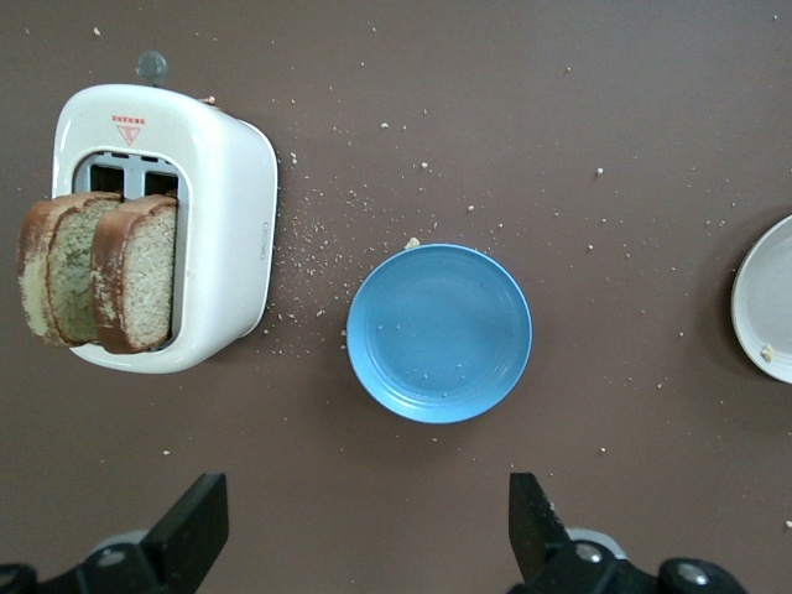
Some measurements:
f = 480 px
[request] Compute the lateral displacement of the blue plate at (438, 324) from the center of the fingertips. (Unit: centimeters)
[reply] 5.2 cm to the right
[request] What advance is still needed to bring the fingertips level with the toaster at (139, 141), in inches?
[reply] Around 7.8 in
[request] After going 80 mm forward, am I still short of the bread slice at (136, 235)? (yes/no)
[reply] Yes
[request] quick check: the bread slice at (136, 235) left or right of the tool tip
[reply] Left
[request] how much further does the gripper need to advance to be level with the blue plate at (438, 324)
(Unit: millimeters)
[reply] Around 367 mm
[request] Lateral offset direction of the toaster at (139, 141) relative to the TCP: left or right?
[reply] Left
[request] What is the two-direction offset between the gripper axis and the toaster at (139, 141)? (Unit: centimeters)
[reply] 18.1 cm to the left; 16.3 cm up
